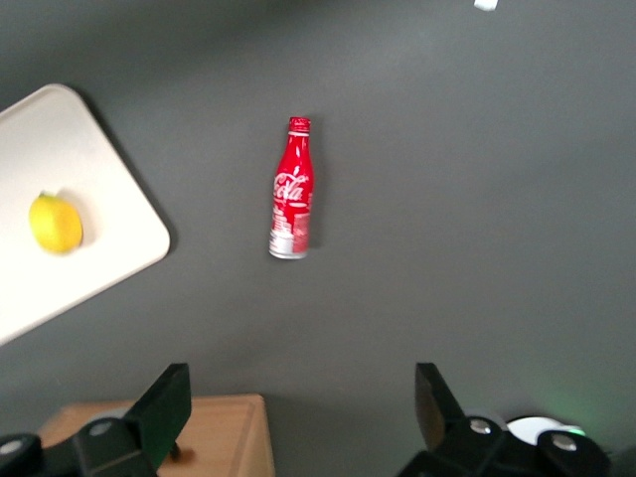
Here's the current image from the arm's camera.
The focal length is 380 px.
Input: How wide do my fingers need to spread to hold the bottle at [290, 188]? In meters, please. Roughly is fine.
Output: 0.05 m
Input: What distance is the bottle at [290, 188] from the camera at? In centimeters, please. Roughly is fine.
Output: 48 cm
